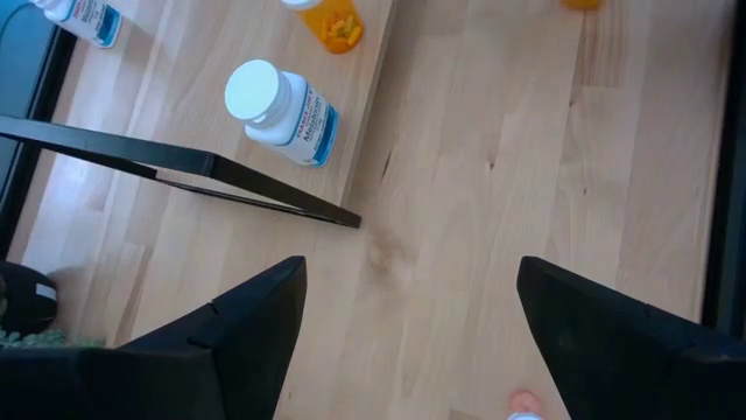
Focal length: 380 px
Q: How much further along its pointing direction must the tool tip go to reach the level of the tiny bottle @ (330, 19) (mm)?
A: Approximately 212 mm.
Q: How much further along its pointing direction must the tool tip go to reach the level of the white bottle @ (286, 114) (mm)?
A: Approximately 151 mm.
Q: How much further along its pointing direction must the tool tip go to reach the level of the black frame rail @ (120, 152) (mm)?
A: Approximately 83 mm.
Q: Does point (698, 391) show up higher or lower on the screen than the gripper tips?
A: Lower.
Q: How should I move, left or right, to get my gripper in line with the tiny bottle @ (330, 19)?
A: Left.
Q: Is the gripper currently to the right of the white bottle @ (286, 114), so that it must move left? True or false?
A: True.
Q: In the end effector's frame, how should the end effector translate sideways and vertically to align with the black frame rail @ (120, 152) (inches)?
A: 5.3 in to the left, 0.9 in up.
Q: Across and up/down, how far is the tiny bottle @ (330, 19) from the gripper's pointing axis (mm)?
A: 45 mm to the left, 96 mm up.
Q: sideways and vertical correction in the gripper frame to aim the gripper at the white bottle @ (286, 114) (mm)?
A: 68 mm to the left, 33 mm up.
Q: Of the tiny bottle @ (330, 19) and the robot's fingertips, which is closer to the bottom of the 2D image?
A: The robot's fingertips.
